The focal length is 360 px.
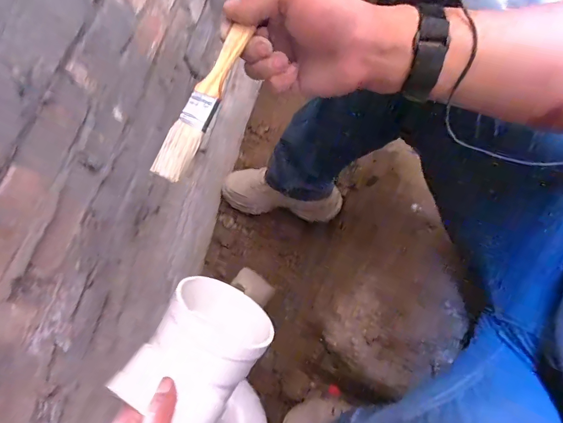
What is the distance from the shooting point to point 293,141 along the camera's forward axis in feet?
2.35

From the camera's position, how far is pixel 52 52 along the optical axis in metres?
0.32

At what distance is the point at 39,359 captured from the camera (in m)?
0.40

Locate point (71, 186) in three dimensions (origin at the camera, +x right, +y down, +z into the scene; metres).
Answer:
(-0.226, -0.027, 0.388)

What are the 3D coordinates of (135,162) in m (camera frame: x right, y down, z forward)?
(-0.197, -0.066, 0.488)

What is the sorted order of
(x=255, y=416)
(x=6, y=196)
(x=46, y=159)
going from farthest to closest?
(x=255, y=416), (x=46, y=159), (x=6, y=196)

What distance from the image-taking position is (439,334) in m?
0.57

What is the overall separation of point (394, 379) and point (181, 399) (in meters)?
0.39

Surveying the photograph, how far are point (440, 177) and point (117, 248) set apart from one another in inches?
17.63

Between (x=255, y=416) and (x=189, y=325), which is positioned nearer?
(x=189, y=325)

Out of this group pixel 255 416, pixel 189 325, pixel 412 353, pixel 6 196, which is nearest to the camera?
pixel 6 196

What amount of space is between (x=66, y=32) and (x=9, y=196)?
0.515ft

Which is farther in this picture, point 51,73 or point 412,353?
point 412,353

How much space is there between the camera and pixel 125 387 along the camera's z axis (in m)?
0.34

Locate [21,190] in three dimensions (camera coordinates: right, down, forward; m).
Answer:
(-0.233, -0.019, 0.324)

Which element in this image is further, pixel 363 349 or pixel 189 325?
pixel 363 349

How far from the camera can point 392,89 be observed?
1.009 feet

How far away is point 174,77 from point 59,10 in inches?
9.81

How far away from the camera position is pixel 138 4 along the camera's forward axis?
1.433 ft

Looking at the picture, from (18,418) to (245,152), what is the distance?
0.68m

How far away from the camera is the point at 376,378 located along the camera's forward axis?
1.996 ft

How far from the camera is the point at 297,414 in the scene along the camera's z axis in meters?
0.70

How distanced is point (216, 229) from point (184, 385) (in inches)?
19.68
